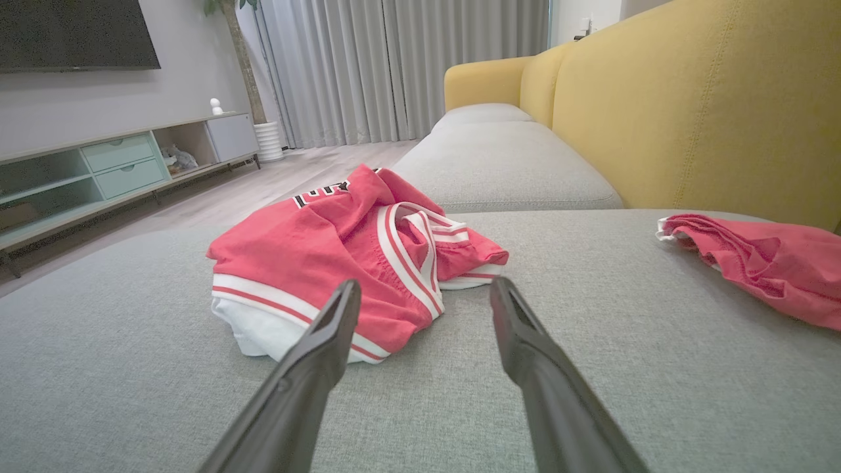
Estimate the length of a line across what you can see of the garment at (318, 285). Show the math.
Physical span: about 19.9 cm
Endpoints: (238, 345), (433, 202)
Span in pixels = sqrt((433 - 238)^2 + (345 - 202)^2) = 242 px
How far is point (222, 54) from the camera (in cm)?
293.2
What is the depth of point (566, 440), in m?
0.061
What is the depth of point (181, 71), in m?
2.529
